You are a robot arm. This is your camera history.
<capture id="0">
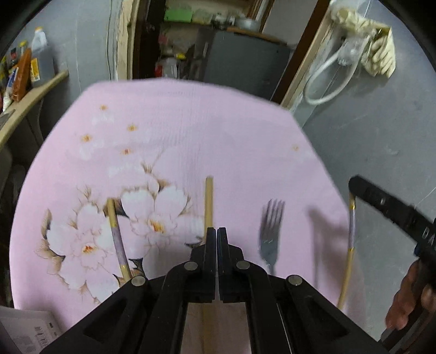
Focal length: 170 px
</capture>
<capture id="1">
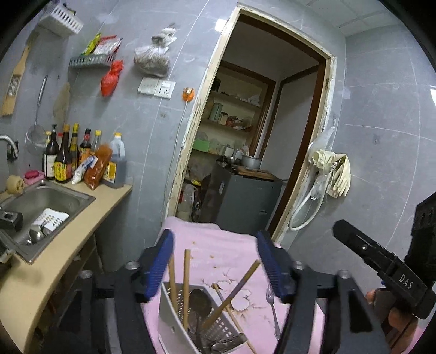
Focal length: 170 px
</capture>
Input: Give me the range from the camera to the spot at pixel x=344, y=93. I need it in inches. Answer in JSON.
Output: {"estimate_in": 28.9}
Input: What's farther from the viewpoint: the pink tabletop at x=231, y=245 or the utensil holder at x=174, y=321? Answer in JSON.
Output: {"estimate": "pink tabletop"}
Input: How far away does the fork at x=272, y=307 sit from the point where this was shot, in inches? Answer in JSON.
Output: {"estimate_in": 13.4}
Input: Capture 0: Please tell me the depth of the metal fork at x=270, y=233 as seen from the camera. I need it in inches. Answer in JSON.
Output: {"estimate_in": 6.6}
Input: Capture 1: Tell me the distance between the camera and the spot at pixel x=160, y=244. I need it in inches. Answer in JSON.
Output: {"estimate_in": 4.0}
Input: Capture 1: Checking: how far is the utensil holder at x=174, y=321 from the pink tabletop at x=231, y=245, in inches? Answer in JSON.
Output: {"estimate_in": 17.8}
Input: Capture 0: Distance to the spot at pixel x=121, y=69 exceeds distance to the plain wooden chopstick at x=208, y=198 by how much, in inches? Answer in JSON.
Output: {"estimate_in": 9.2}
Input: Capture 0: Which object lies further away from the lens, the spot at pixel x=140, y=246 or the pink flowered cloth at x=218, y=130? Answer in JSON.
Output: {"estimate": "pink flowered cloth at x=218, y=130"}
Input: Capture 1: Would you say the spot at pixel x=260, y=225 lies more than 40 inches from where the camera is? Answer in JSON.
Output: {"estimate": true}
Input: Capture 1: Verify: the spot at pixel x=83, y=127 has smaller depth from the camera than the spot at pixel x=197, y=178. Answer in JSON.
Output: {"estimate": true}
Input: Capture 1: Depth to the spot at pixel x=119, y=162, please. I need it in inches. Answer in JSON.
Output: {"estimate_in": 26.2}
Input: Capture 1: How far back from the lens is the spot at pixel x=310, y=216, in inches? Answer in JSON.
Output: {"estimate_in": 35.4}
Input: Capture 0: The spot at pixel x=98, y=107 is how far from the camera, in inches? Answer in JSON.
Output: {"estimate_in": 7.7}
